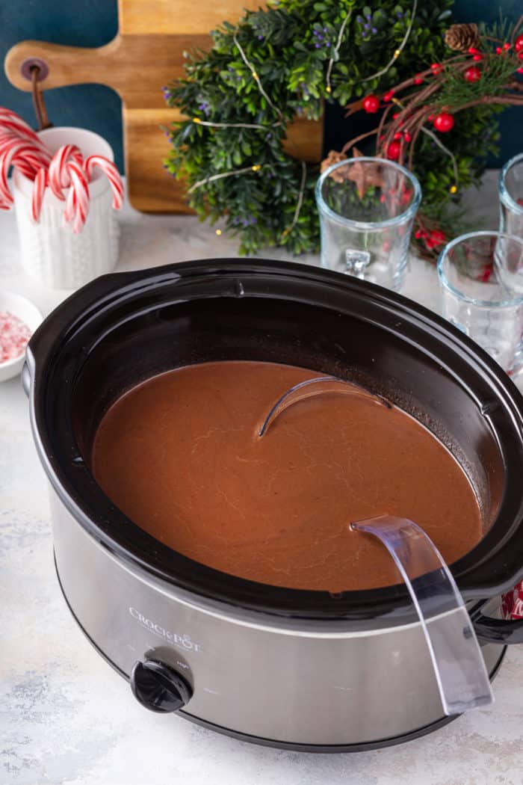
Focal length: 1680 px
Which has the larger distance to the camera, the white textured holder or the stainless steel slow cooker base at pixel column 280, row 743?
(a) the stainless steel slow cooker base (b) the white textured holder
(b)
Measure the straight-line distance from the white textured holder at pixel column 57, row 236 to the stainless steel slow cooker base at pixel column 280, row 743. Round it.
0.5 m
please estimate depth for the clear drinking glass at pixel column 367, row 219
(a) 1.4 m (b) 2.6 m
(a)
Give the depth of the point at column 327, row 349 relative to the camera.
(a) 6.9 m (b) 3.9 m (c) 2.2 m (d) 1.2 m
(d)
What is the Euclidean distance between the clear drinking glass at pixel column 367, row 219 and the clear plastic ladle at pixel column 436, row 613?
(a) 0.2 m (b) 0.5 m
(b)
Depth of the clear plastic ladle at pixel column 436, row 613 from the viewer?
(a) 0.4 m (b) 0.2 m (c) 1.0 m (d) 0.6 m
(c)
I need to know if the red and white striped candy cane at pixel column 79, row 195 is closer than 0.7 m to the camera.
(a) Yes (b) No
(b)
Please give distance of the red and white striped candy cane at pixel column 79, row 195 from the point at column 305, row 241.
(a) 0.2 m (b) 0.1 m
(a)
